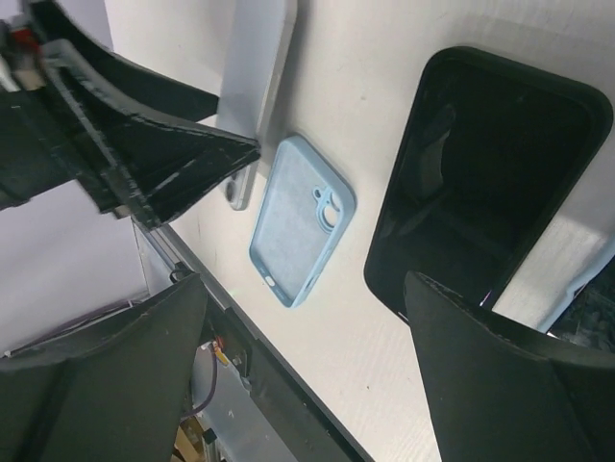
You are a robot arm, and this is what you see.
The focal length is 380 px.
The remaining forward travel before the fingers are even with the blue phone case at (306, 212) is 115 millimetres.
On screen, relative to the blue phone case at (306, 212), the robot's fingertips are lower.
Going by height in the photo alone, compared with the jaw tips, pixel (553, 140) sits higher.
